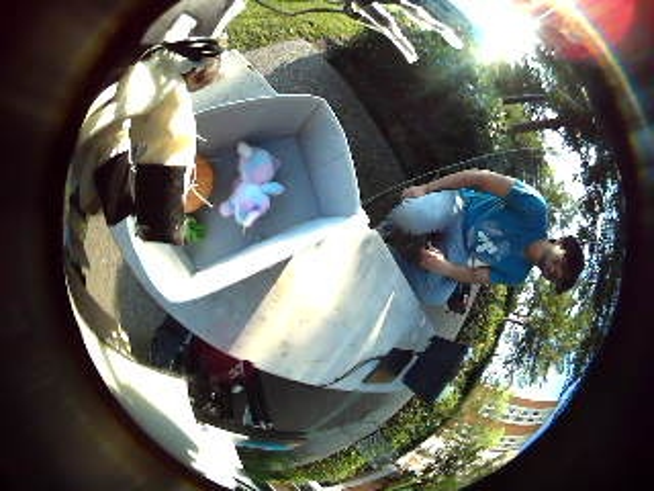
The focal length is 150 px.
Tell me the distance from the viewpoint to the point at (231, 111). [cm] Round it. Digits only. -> 16
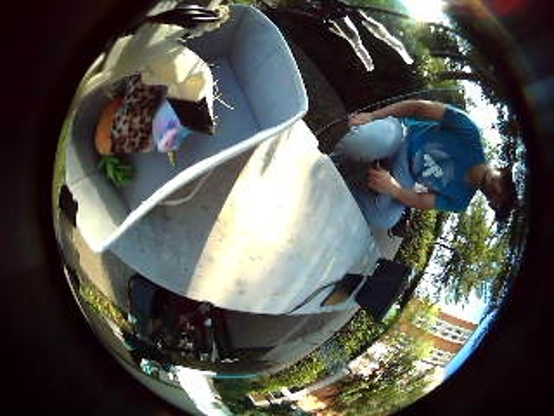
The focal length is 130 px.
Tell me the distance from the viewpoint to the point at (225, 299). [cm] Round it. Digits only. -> 30
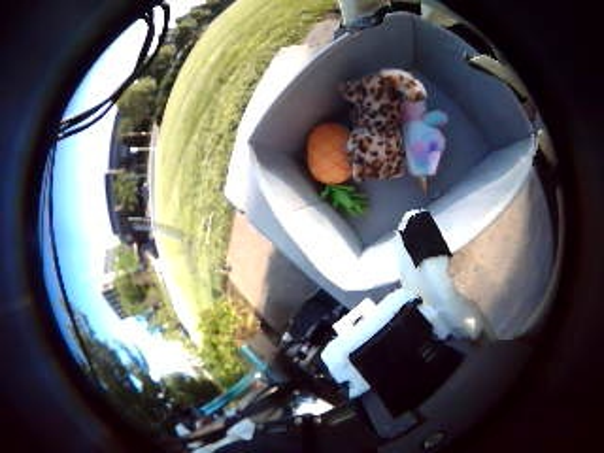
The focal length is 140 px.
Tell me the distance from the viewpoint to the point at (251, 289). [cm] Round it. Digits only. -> 158
